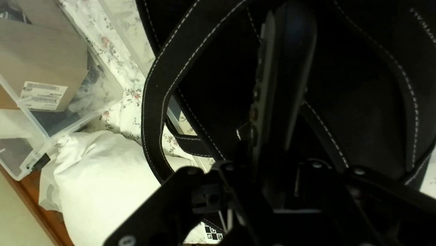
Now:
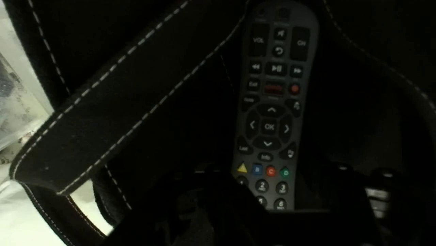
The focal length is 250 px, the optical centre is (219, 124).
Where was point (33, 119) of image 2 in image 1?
[111, 100]
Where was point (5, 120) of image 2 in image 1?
[91, 102]
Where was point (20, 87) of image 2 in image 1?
[103, 75]
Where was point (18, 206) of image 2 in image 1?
[100, 162]
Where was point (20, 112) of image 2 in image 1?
[102, 95]
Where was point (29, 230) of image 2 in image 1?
[107, 180]
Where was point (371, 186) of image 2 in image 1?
on the gripper
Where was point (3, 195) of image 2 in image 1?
[91, 154]
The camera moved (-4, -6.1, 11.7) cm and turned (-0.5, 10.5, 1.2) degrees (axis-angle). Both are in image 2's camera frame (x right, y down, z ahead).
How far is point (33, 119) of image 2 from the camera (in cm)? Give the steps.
Match in image 1: (111, 100)
Lens distortion: small
With the camera's turn undone = (111, 100) rotated by (0.5, -10.5, -1.2) degrees = (51, 98)
Parallax in y = 98 − 119 = -21 px
Pixels from centre = 98 − 124 = -26 px
Depth = (focal length × move down − pixels from centre × move ahead) ÷ parallax = (250 × (-6.1) − (-26) × 11.7) ÷ (-21) = (-1525 − (-304.2)) ÷ (-21) = -1220.8 ÷ (-21) = 58.1 cm
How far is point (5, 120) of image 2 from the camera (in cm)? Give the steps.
Match in image 1: (91, 102)
Lens distortion: small
With the camera's turn undone = (91, 102) rotated by (0.5, -10.5, -1.2) degrees = (26, 100)
Parallax in x = 26 − 5 = 21 px
Pixels from centre = 26 − 219 = -193 px
Depth = (focal length × move right − pixels from centre × move ahead) ÷ parallax = (250 × (-4) − (-193) × 11.7) ÷ 21 = (-1000 − (-2258.1)) ÷ 21 = 1258.1 ÷ 21 = 59.9 cm
